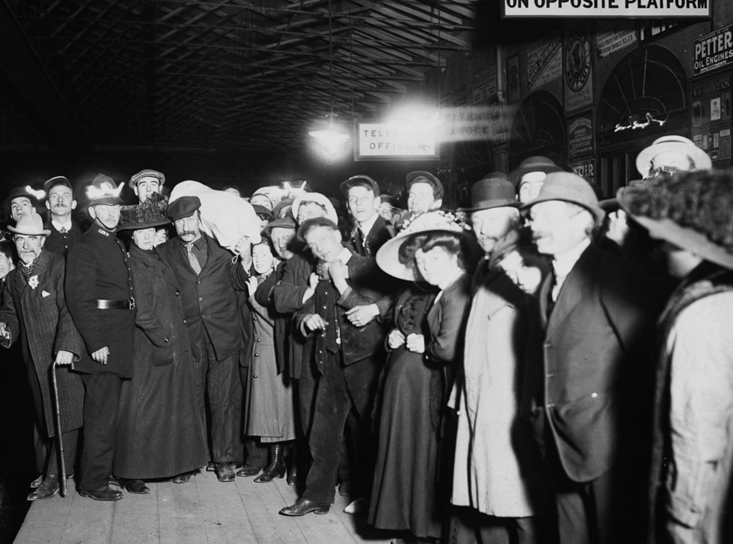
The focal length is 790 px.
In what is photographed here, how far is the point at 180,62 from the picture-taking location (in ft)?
47.1

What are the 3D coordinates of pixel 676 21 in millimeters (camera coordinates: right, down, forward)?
(2346, -1896, 5957)

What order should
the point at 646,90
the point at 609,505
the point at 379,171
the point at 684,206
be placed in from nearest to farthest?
the point at 684,206 < the point at 609,505 < the point at 646,90 < the point at 379,171

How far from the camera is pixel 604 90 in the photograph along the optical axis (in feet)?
29.6

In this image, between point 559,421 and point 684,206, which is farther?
point 559,421

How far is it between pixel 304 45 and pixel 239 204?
359 inches

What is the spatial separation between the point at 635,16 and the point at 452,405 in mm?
3585

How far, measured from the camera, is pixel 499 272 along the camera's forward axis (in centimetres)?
324

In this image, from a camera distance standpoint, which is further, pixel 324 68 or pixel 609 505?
pixel 324 68

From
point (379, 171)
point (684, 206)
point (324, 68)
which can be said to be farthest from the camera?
point (379, 171)

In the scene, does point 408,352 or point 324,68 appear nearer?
point 408,352

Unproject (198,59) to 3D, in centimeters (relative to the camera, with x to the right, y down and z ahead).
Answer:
(-318, -402, 1486)

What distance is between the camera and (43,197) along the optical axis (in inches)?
260

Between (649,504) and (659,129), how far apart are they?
6.55 meters

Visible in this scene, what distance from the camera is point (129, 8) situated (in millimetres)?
11873

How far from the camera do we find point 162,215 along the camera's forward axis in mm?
5298

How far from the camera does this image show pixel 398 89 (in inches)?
646

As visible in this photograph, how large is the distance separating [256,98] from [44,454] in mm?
13808

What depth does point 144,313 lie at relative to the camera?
5.06 m

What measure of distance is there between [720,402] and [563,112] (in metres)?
8.72

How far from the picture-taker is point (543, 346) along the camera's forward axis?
2650 mm

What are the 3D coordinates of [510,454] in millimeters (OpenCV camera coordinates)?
(563, 713, 3087)

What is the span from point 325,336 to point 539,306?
193cm
